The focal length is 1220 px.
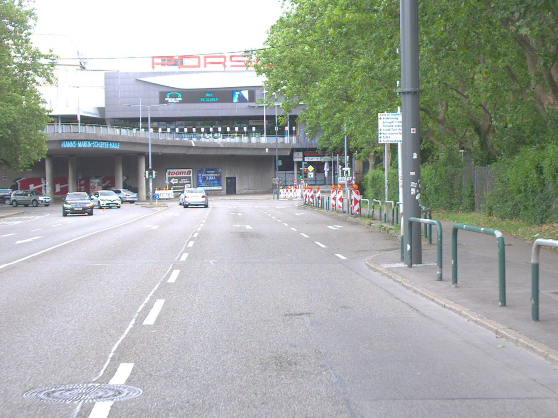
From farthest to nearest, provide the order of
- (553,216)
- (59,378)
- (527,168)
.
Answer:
(527,168), (553,216), (59,378)

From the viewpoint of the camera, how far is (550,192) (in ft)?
116

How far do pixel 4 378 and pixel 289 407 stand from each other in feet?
8.45

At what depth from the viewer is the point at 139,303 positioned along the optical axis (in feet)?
53.1

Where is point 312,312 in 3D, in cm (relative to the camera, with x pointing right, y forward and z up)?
(42, 1514, -128)

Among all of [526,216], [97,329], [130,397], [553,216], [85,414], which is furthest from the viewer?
[526,216]

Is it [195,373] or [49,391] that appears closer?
[49,391]

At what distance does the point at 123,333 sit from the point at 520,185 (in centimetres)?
3151

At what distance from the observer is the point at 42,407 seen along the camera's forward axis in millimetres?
8493

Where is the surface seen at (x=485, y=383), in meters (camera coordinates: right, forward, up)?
(1.63, 9.64, -1.37)

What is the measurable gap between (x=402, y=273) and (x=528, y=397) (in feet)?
38.7

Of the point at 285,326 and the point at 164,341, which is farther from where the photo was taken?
the point at 285,326

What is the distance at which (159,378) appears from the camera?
9.86m

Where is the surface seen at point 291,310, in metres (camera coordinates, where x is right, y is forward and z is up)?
(0.16, 15.34, -1.27)

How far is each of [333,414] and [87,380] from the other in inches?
91.4

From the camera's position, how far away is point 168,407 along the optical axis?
8566mm

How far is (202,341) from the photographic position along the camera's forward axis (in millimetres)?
12250

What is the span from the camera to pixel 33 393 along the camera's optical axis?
9176 mm

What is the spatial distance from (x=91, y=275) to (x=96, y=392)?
483 inches

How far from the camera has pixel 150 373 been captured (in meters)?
10.1

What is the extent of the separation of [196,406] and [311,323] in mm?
5392

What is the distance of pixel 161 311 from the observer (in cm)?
1511

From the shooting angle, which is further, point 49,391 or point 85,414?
point 49,391
